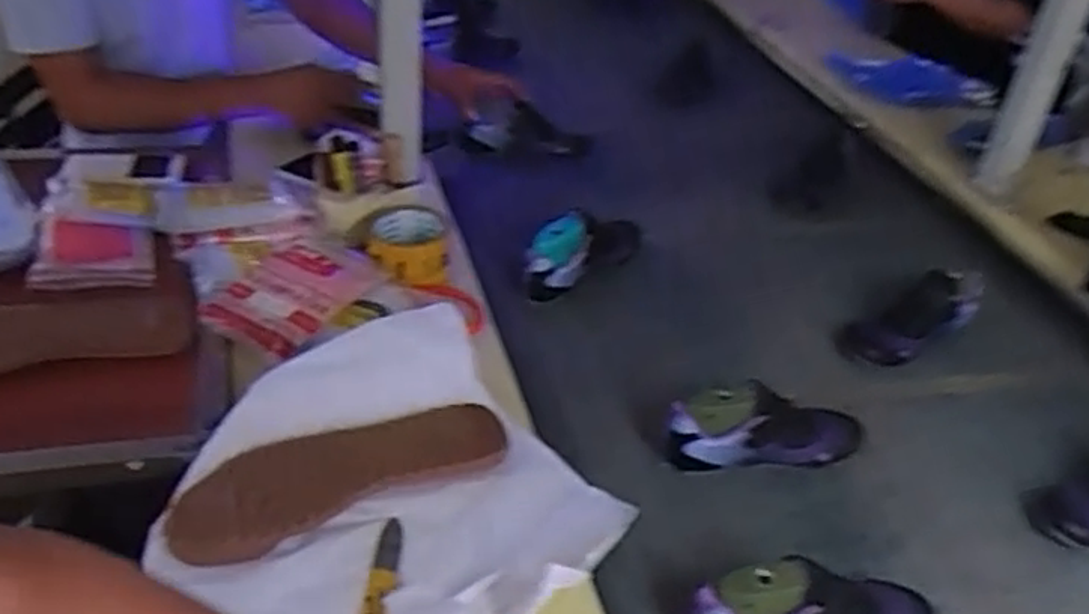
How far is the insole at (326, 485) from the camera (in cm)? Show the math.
Opposite edges: (166, 537), (493, 412)
Actual size parallel to the image plane ≈ 29.0 cm
Size in pixels = √((493 - 166)² + (537 - 412)²) = 350 px
Focal length ≈ 960 px
Distance = focal length · actual size / size in pixels = 960 · 29.0 / 350 = 79.5 cm
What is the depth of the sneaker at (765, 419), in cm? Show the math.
Opposite edges: (669, 433), (860, 424)
Actual size parallel to the image plane ≈ 18.9 cm
Size in pixels = √((860 - 669)² + (433 - 424)²) = 191 px
Distance = focal length · actual size / size in pixels = 960 · 18.9 / 191 = 95.0 cm
